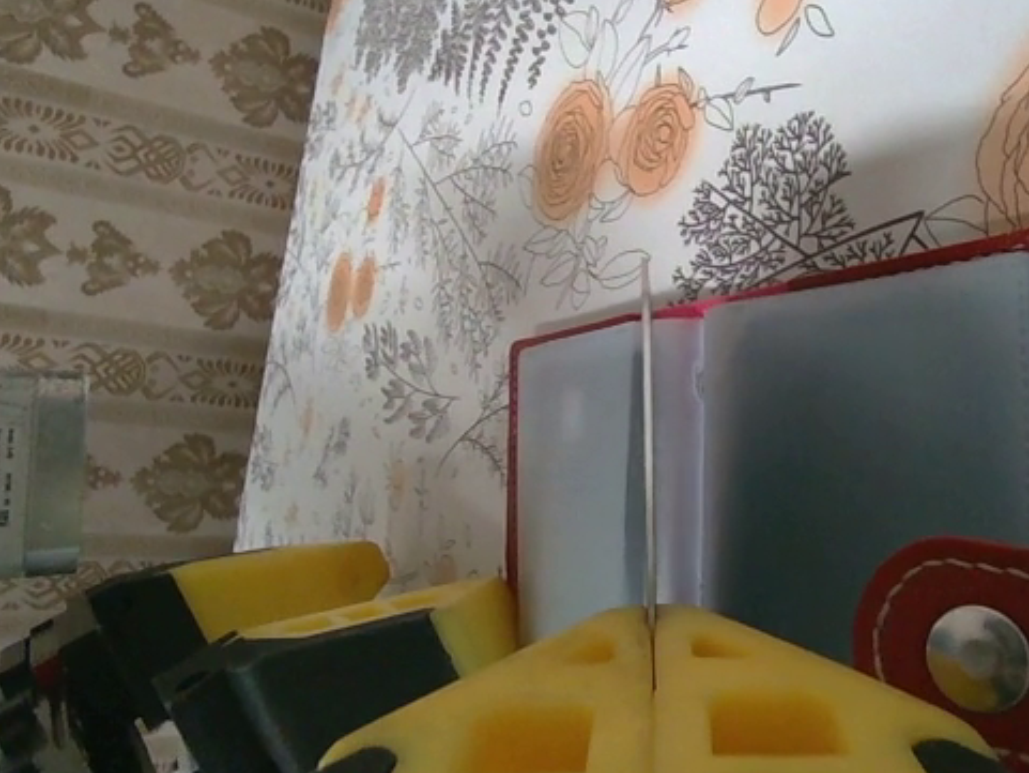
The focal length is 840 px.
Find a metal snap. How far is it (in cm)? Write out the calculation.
Pixel: (983, 652)
Edges: (979, 607), (979, 711)
Apparent size = 711 - 607 = 104 px
Actual size ≈ 1.0 cm
Distance from the camera = focal length * actual size / apparent size = 840 * 1.0 / 104 = 8.1 cm
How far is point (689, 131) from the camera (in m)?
0.18
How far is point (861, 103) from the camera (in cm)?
14.0
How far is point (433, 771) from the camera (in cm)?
6.1
